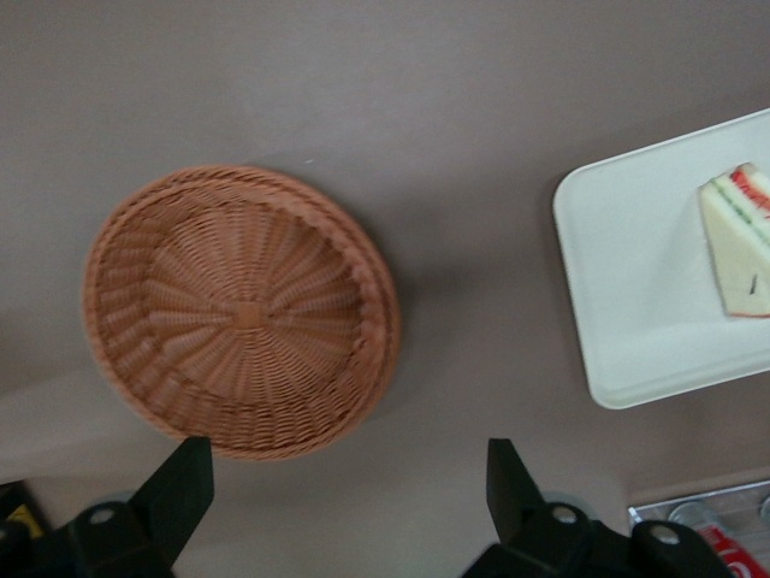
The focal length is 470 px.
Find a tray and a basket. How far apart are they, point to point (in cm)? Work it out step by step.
Tray: at (658, 336), depth ≈ 48.7 cm
Basket: at (242, 306), depth ≈ 46.2 cm
Offset in the image plane ≈ 42.9 cm
Depth offset = 48.7 − 46.2 = 2.5 cm
Total distance = √(offset in the image plane² + depth offset²) = √(42.9² + 2.5²) = 43.0 cm
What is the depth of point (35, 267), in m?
0.470
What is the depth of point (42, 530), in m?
0.568
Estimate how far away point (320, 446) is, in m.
0.469
